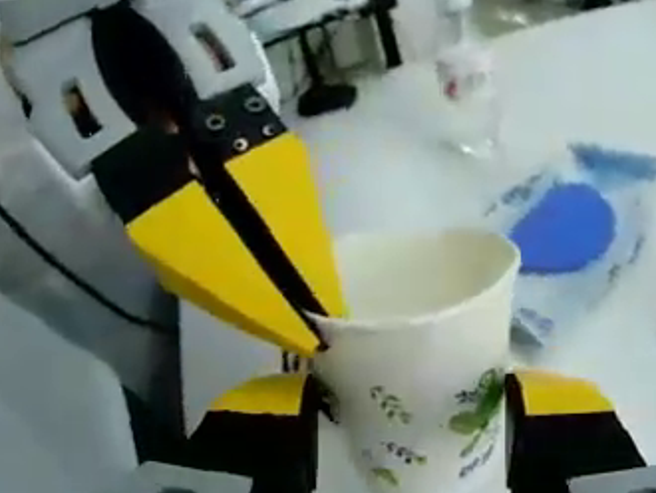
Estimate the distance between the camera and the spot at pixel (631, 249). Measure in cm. 24.1 centimetres
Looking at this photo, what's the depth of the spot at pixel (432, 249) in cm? 13.9 centimetres
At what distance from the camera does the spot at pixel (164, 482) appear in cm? 6.0 centimetres
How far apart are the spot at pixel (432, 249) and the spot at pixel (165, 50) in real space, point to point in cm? 10.7 centimetres
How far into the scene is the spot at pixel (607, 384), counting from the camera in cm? 20.1 centimetres
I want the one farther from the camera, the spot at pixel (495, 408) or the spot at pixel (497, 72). the spot at pixel (497, 72)
